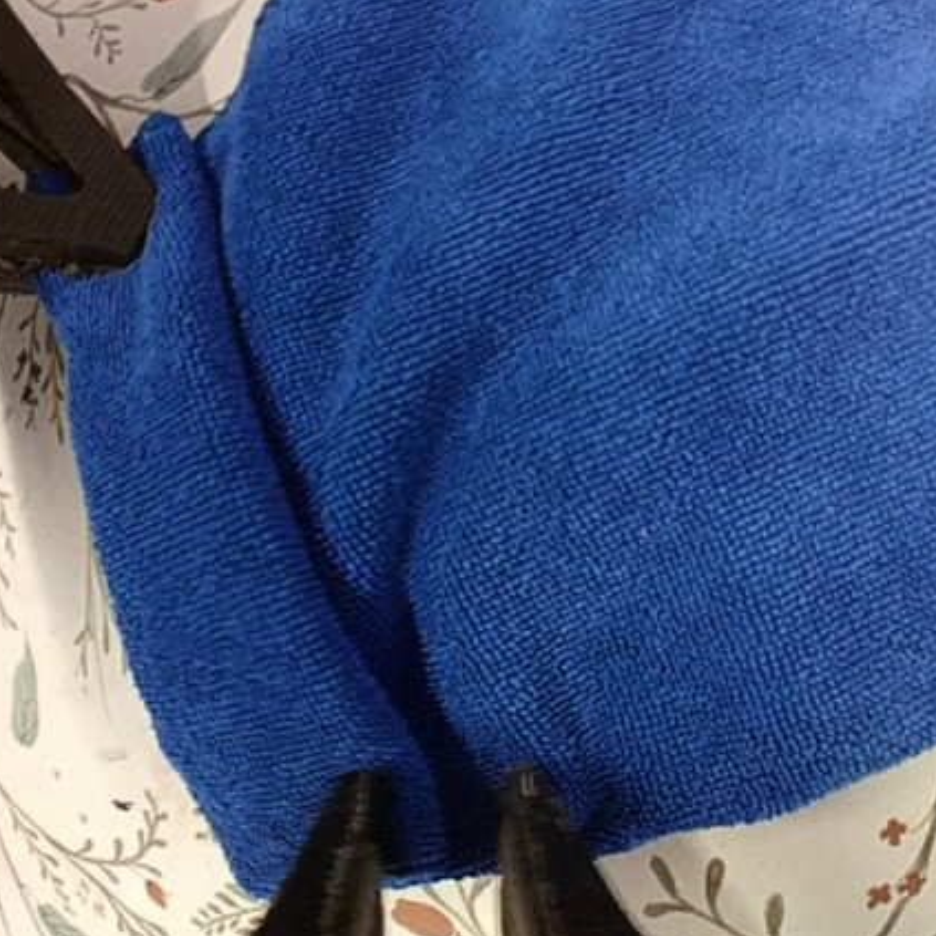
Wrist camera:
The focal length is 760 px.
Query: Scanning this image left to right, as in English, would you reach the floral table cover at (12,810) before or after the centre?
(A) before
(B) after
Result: A
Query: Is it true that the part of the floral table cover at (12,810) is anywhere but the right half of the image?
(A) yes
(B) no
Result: A
